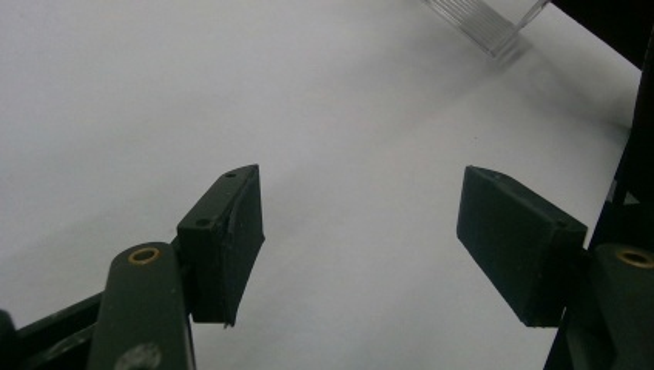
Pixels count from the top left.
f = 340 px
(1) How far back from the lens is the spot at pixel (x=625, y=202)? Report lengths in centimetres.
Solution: Depth: 29.9 centimetres.
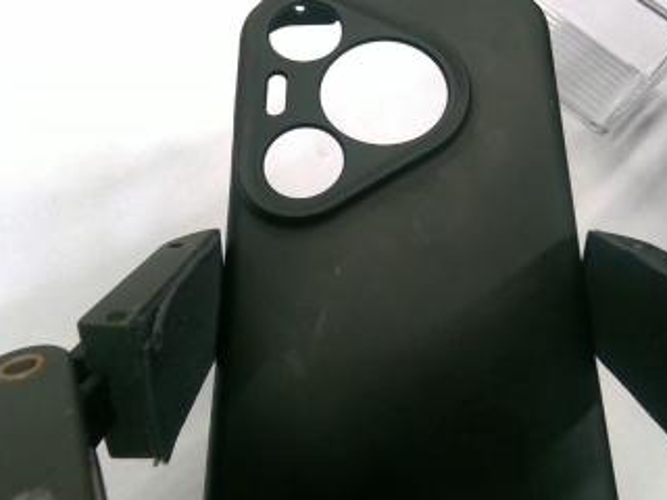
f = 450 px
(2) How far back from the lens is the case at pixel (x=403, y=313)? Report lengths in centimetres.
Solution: Depth: 8.3 centimetres.
